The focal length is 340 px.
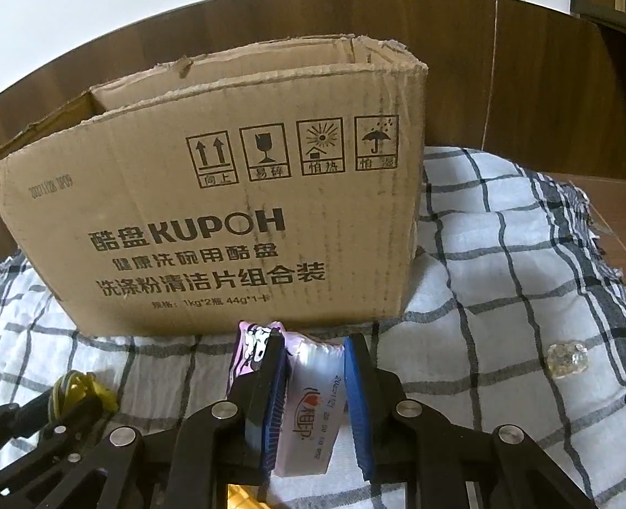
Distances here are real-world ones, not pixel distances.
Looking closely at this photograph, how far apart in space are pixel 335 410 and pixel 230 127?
0.362 ft

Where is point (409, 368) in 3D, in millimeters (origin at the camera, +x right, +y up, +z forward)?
(54, -64, 177)

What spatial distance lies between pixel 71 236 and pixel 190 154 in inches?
3.45

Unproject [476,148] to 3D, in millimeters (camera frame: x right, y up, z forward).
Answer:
(186, 121, 342)

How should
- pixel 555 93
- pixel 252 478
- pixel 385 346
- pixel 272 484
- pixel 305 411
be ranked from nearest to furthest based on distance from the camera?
pixel 252 478, pixel 305 411, pixel 272 484, pixel 385 346, pixel 555 93

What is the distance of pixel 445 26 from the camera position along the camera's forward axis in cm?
25.3

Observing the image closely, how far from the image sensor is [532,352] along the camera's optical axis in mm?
172

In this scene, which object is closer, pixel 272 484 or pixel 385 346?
pixel 272 484

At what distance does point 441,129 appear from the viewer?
0.330 m

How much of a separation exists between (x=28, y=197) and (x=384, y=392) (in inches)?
7.24

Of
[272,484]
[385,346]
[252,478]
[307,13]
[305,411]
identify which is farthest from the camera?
[307,13]

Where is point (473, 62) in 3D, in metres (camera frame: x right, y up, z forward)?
(0.161, 0.193, 0.275)

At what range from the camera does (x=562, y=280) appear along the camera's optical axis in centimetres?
20.5

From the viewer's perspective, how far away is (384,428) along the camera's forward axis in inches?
2.72

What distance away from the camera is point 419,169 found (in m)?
0.135

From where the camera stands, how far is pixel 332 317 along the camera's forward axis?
198 mm

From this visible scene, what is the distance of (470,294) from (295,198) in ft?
0.458

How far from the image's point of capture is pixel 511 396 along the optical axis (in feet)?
0.512

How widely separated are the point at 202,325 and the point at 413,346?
12.8 cm

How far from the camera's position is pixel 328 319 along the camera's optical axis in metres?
0.200

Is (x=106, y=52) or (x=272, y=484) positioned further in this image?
(x=106, y=52)

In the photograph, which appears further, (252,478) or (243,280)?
(243,280)

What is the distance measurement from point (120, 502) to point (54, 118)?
25.3cm
